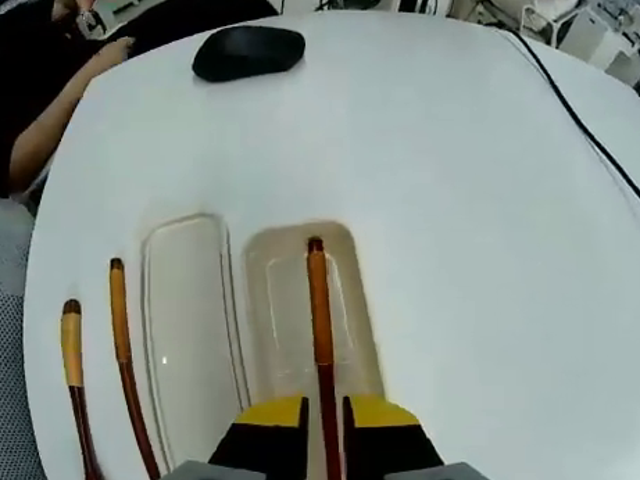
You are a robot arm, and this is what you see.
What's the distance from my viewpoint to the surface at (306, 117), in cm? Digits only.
20
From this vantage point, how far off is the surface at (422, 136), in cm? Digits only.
19
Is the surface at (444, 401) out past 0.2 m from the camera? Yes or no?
no
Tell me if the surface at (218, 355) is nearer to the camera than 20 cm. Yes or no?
yes
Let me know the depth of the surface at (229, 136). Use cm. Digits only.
19
